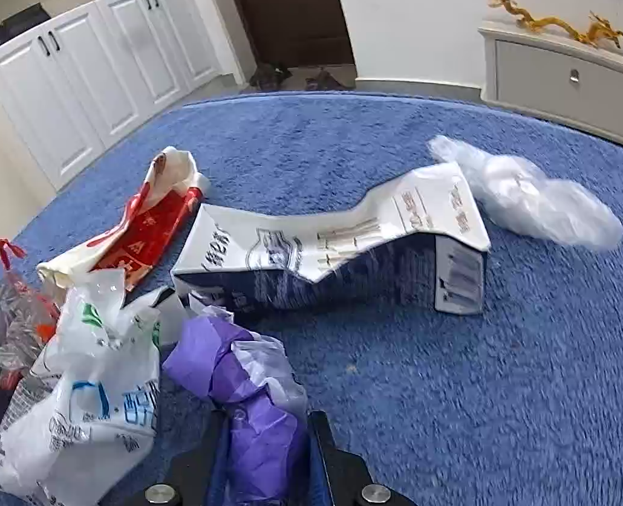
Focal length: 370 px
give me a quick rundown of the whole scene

A gripper is over a blue rug with a purple and white crumpled wrapper between its jaws. Around it are a crushed carton, a red and cream wrapper, and some crumpled plastic bags. White cabinets, a dark doorway and a pale drawer unit are in the background.

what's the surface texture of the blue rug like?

It has a soft, shaggy pile texture.

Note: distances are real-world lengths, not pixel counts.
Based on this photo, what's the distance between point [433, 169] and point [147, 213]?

16.2 cm

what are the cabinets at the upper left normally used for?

They're normally used for storing household items behind closed doors.

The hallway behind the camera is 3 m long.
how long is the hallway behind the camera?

3 m

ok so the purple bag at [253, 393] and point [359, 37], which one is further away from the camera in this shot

point [359, 37]

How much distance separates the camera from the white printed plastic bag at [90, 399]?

9.8 cm

